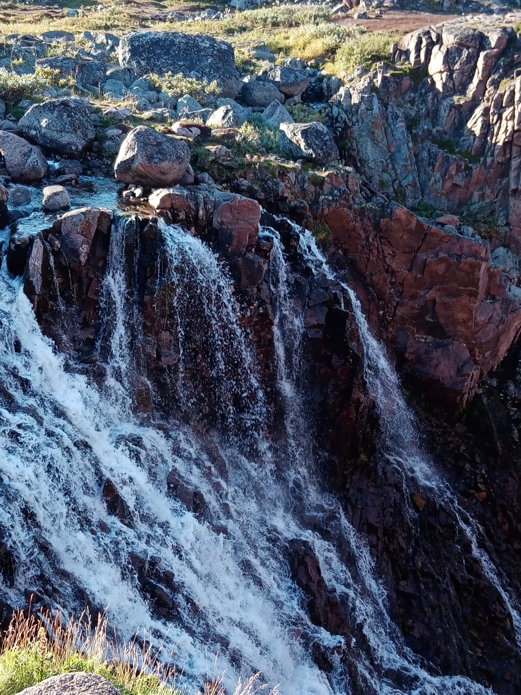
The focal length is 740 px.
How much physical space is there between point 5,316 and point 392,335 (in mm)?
7438

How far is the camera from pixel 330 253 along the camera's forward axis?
1378cm

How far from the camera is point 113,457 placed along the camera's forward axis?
364 inches

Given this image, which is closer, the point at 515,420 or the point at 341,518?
the point at 341,518

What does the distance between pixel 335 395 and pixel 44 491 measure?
5.77 m

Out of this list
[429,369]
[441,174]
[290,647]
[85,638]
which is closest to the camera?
[85,638]

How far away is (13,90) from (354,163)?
7.32m

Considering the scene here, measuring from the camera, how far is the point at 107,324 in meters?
10.6

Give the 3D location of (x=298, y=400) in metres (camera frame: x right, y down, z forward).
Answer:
(0.63, 0.89, 12.33)

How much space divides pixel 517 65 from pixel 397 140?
299 cm

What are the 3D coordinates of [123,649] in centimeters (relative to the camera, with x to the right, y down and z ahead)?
(-120, 264, 637)

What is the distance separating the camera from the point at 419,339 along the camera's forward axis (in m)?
14.1

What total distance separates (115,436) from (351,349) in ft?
15.7

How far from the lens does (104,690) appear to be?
3959mm

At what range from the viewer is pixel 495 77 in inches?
671

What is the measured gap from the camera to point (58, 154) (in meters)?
12.9

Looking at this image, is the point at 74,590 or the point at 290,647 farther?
the point at 290,647

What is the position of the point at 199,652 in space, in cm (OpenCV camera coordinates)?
(-69, 341, 818)

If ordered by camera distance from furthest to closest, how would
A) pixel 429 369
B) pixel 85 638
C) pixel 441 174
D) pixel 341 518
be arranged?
pixel 441 174, pixel 429 369, pixel 341 518, pixel 85 638

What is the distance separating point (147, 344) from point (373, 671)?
5471 millimetres

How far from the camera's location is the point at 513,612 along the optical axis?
38.9 ft

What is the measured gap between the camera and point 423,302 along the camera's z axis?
14123 millimetres
